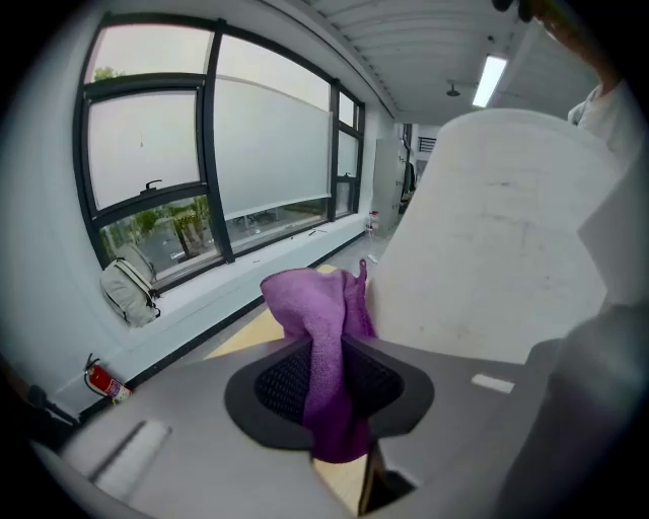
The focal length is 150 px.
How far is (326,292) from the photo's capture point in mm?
116

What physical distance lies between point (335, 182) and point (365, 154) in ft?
3.466

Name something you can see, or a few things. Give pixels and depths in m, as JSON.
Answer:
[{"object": "cloth", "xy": [325, 344], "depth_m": 0.093}]

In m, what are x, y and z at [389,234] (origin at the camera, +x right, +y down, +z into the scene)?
(1.367, -0.493, 2.967)

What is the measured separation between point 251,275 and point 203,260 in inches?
19.48

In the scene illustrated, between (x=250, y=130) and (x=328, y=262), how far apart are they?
171.1 centimetres

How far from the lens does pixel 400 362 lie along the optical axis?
0.063 metres

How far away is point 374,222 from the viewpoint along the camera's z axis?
110.27 inches

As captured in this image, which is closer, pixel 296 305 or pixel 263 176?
pixel 296 305

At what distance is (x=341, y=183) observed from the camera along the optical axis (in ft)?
8.037

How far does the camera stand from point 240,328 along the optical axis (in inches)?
43.79

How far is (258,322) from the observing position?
352 millimetres

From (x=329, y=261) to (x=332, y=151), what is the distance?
1.571m

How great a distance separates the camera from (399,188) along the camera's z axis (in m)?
2.658

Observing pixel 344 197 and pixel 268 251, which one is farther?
pixel 344 197

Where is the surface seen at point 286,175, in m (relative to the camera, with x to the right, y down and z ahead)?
(-0.401, -0.903, 1.520)

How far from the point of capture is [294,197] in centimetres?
171.9

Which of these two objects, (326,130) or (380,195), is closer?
(326,130)
